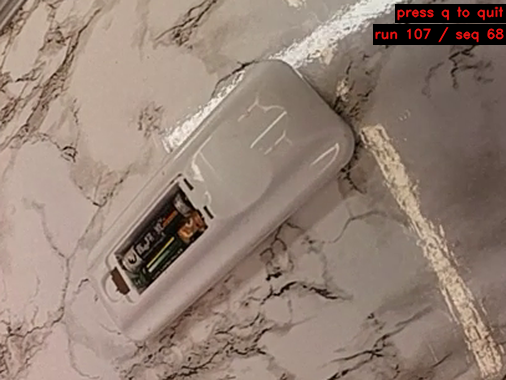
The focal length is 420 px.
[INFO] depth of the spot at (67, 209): 21.5 centimeters.
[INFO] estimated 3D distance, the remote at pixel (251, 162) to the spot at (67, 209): 12.5 centimeters.
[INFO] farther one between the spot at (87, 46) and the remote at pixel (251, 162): The spot at (87, 46).
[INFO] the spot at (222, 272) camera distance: 15.9 centimeters.
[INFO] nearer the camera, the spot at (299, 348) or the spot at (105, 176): The spot at (299, 348).
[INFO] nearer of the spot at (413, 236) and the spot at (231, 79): The spot at (413, 236).
